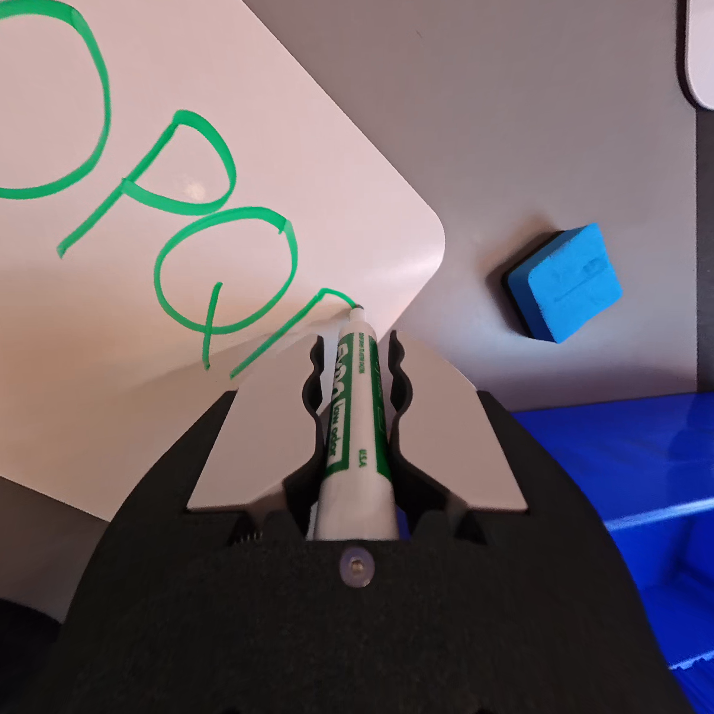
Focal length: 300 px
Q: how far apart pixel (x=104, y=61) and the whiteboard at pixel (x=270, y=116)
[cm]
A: 6.2
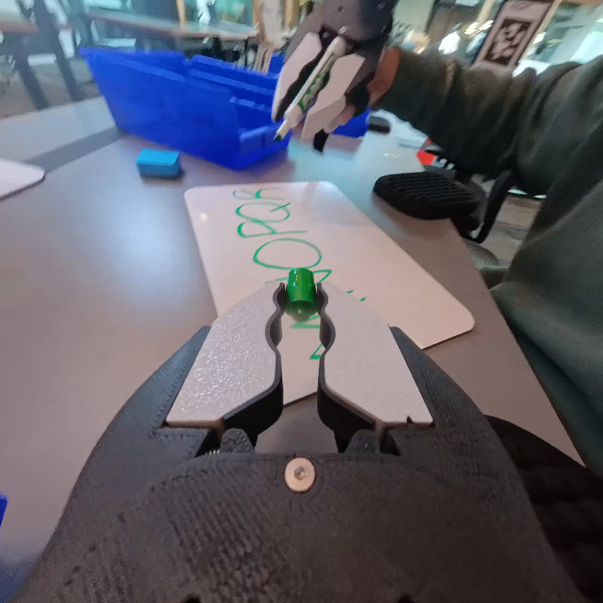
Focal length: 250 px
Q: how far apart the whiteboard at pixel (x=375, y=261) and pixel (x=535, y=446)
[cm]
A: 20.1
